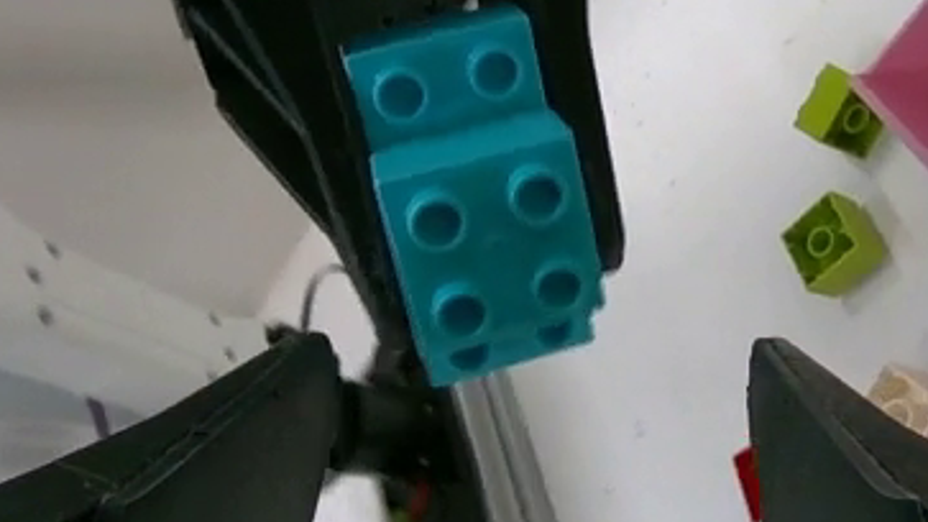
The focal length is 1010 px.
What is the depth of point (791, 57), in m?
0.497
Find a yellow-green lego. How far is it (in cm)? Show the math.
Pixel: (837, 244)
Opposite edges: (801, 276), (868, 216)
Span in pixels = sqrt((868 - 801)^2 + (276 - 216)^2) = 90 px
Physical span ≈ 3.8 cm
Depth = focal length * physical span / span in pixels = 1010 * 3.8 / 90 = 42.6 cm
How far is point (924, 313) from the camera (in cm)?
40.6
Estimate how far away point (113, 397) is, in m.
0.508
